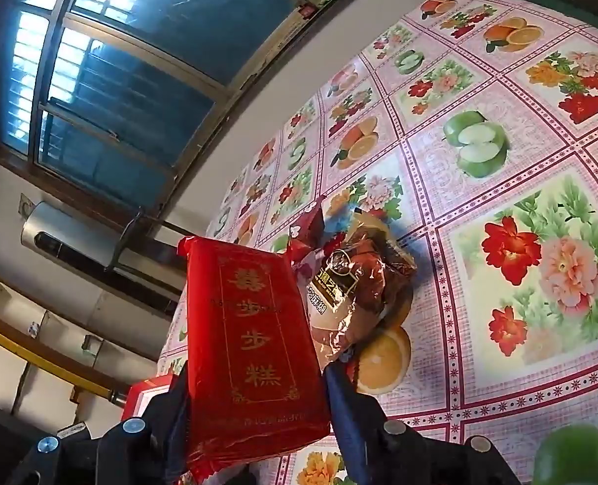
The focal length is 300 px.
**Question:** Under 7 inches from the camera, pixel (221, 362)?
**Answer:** Yes.

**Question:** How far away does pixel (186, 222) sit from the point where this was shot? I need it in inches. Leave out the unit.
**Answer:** 75.4

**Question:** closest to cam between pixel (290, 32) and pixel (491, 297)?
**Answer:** pixel (491, 297)

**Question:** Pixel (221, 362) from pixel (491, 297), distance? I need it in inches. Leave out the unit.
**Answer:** 5.4

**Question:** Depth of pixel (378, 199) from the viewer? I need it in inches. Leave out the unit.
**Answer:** 10.2

